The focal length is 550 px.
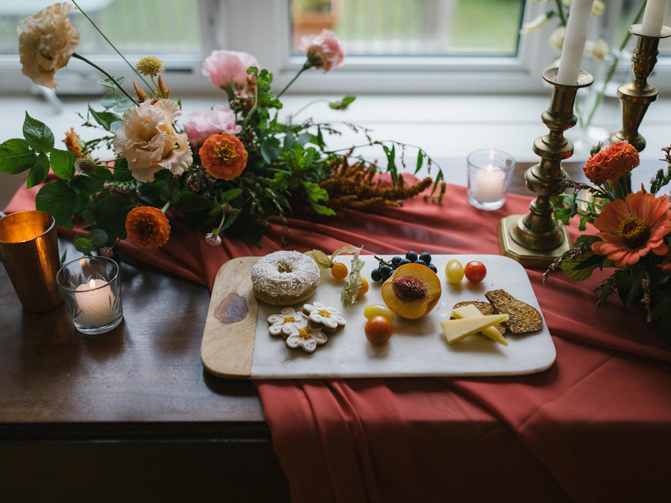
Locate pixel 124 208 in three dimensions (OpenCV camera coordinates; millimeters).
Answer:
(-406, -83, 1076)

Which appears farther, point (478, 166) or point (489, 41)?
point (489, 41)

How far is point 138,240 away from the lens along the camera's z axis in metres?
0.96

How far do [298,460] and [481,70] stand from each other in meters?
1.47

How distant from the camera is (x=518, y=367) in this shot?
82 centimetres

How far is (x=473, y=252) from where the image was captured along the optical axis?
1.10 meters

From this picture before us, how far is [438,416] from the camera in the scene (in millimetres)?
777

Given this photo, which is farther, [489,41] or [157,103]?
[489,41]

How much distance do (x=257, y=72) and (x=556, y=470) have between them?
0.90m

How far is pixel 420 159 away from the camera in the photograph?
1171mm

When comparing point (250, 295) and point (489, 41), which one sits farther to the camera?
point (489, 41)

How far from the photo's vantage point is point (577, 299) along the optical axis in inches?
38.1

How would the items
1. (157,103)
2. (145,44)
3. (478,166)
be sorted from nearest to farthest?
(157,103) → (478,166) → (145,44)

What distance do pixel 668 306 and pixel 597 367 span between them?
0.14 metres

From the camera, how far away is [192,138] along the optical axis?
3.56 feet

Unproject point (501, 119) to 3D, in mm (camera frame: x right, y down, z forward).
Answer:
(511, -406, 1696)

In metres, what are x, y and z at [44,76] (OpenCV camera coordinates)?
(-0.48, -0.29, 0.93)

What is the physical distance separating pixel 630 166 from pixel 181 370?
2.51 feet

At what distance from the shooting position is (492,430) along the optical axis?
778mm

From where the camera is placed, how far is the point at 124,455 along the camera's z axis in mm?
813

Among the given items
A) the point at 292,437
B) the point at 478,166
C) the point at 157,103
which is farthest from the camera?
the point at 478,166

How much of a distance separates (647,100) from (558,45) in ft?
1.70

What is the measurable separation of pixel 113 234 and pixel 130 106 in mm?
243
